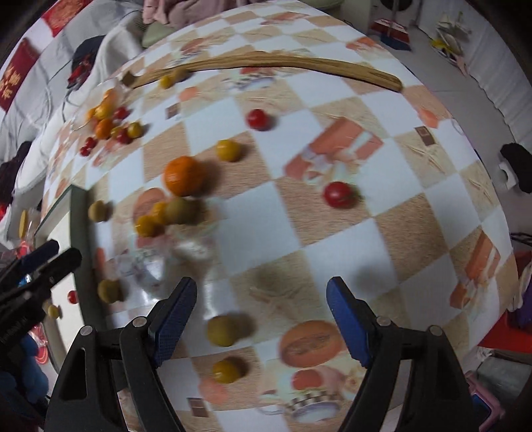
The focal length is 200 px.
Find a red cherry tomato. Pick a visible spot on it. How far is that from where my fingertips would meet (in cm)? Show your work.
Where the fingertips would meet: pixel (262, 283), depth ~ 12.9 cm
Red cherry tomato: pixel (338, 195), depth ~ 14.5 cm
Forward = object depth - fingertip depth = 14.5 - 12.9 = 1.6 cm
Right of the fingertips ~ 5.7 cm
Down from the fingertips ~ -6.0 cm
Total distance = sqrt(forward**2 + right**2 + down**2) = sqrt(1.6**2 + 5.7**2 + (-6.0)**2) = 8.4 cm
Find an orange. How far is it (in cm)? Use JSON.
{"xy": [183, 176], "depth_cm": 16.0}
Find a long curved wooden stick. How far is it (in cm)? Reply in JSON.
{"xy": [257, 59], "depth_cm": 20.4}
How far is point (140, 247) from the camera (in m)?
0.188
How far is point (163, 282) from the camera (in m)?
0.176
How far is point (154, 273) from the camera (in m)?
0.180
